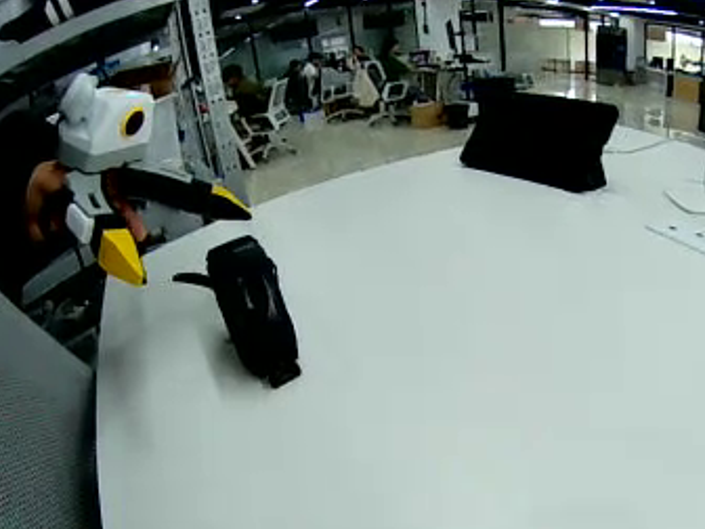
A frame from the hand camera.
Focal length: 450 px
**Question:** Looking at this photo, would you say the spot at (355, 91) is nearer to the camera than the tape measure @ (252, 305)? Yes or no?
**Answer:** no

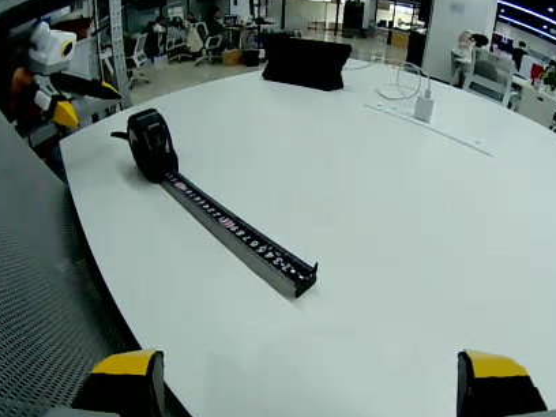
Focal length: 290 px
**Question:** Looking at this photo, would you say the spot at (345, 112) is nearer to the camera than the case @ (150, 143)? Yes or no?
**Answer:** no

